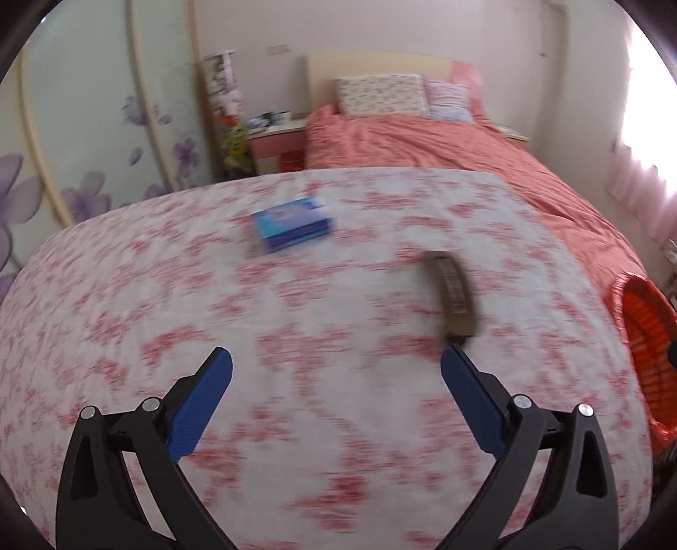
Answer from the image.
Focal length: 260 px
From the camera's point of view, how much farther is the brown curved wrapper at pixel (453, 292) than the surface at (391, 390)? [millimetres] 24 mm
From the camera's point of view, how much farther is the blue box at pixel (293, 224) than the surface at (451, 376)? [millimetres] 152 mm
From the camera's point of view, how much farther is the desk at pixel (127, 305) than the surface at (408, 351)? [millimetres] 38 mm
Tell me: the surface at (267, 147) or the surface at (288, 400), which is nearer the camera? The surface at (288, 400)
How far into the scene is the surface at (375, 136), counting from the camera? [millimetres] 1326 mm
